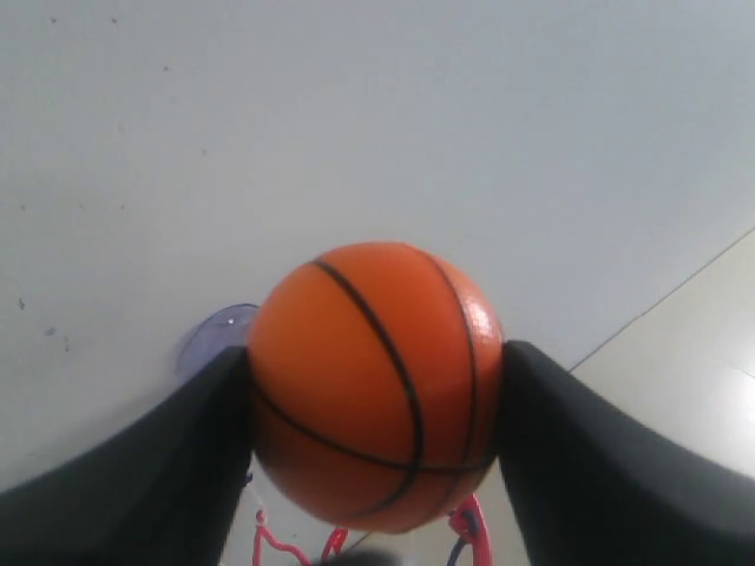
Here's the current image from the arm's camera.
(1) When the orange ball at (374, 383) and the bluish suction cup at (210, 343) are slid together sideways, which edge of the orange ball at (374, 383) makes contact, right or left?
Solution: Left.
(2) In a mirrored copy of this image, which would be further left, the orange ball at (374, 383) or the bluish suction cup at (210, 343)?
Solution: The orange ball.
